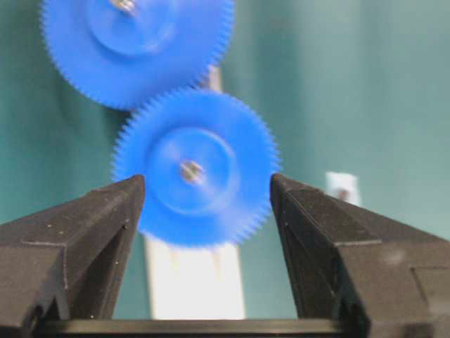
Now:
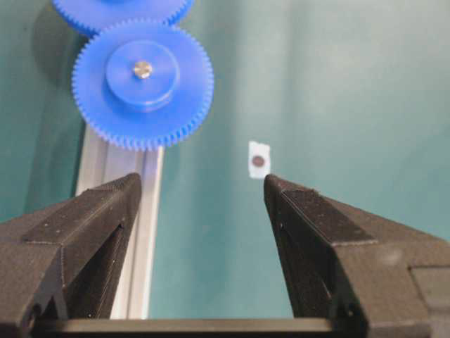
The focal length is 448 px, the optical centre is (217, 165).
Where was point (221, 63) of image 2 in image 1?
[278, 74]
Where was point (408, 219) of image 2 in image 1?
out of view
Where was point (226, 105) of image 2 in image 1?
[295, 134]
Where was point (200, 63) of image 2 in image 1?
[258, 136]
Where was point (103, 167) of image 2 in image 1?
hidden
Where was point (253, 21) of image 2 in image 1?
out of view
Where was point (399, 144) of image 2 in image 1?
out of view
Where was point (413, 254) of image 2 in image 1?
on the gripper
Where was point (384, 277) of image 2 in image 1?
on the gripper
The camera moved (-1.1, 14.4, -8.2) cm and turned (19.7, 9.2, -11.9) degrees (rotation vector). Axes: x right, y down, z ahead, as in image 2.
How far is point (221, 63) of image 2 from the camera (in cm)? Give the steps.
Same point in image 1: (278, 74)
Lens distortion: small
Without the rotation = (278, 74) rotated by (-19.7, -9.2, 11.9) degrees = (206, 236)
Parallax in y = 236 - 63 = 173 px
Pixels from centre = 236 - 165 = 71 px
Depth = (focal length * move down - pixels from centre * move ahead) / parallax = (448 * 14.4 - 71 * (-8.2)) / 173 = (6451.2 - (-582.2)) / 173 = 7033.4 / 173 = 40.7 cm
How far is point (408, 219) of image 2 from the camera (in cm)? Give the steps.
Same point in image 1: out of view, so can't triangulate
Depth: about 36.9 cm
